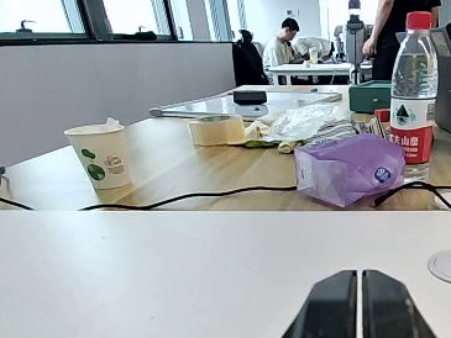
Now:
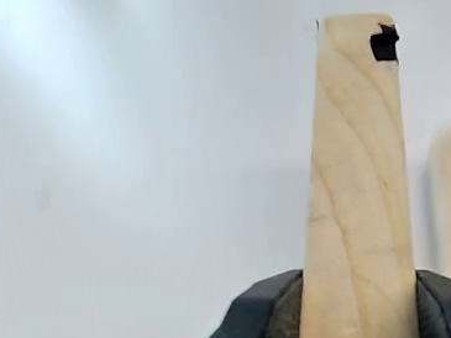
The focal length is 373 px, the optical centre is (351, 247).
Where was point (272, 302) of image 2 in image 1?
on the gripper
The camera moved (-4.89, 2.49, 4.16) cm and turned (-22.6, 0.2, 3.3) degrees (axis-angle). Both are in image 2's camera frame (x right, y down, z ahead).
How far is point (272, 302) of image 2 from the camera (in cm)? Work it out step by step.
Same point in image 1: it moves with the camera, so can't triangulate
Estimated depth ≈ 7.6 cm
